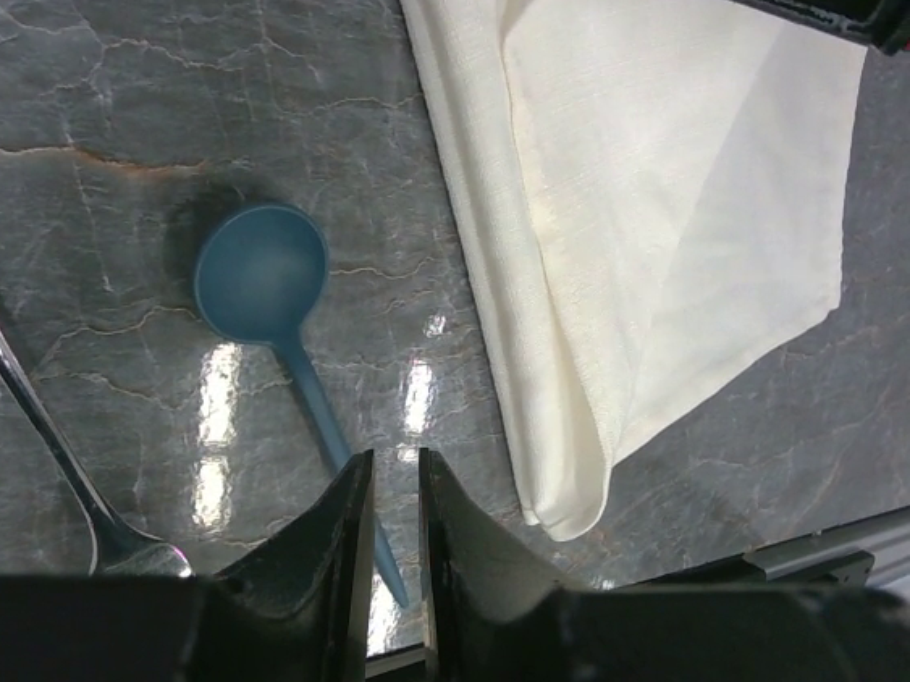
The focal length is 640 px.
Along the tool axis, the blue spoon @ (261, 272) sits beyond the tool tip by 5.6 centimetres.
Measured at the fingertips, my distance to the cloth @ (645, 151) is 18.5 centimetres.
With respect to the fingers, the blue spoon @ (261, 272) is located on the left.
